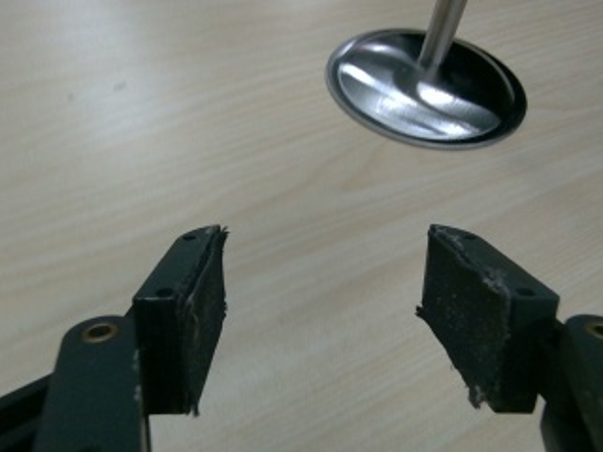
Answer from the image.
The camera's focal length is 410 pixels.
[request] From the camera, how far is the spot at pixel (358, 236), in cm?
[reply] Close to 22.6 centimeters.
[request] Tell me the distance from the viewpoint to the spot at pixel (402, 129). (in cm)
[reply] It's roughly 28.1 centimeters from the lens.
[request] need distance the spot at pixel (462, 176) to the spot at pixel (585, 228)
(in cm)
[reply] It's about 7.6 centimeters.
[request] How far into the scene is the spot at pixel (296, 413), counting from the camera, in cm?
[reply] It's 16.8 centimeters away.
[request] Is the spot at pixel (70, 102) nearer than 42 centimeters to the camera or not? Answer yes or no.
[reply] Yes.
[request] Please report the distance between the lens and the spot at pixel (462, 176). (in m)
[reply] 0.263 meters or so.
